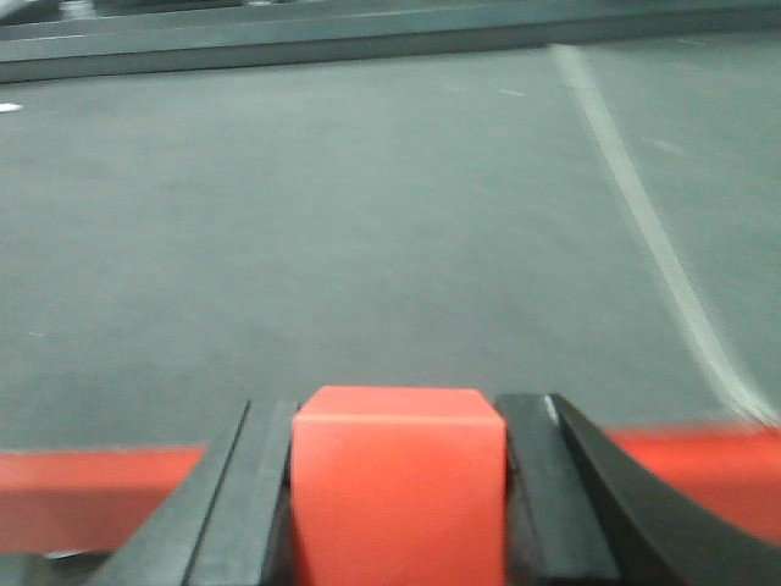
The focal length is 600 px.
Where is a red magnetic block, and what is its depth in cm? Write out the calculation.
Position in the image: (397, 469)
Endpoints: (292, 486), (504, 486)
Apparent size = 504 − 292 = 212 px
Physical size ≈ 3.3 cm
Depth = focal length × physical size ÷ apparent size = 600 × 3.3 ÷ 212 = 9.3 cm
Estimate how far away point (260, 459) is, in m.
0.093
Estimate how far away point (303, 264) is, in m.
0.644
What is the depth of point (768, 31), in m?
0.953
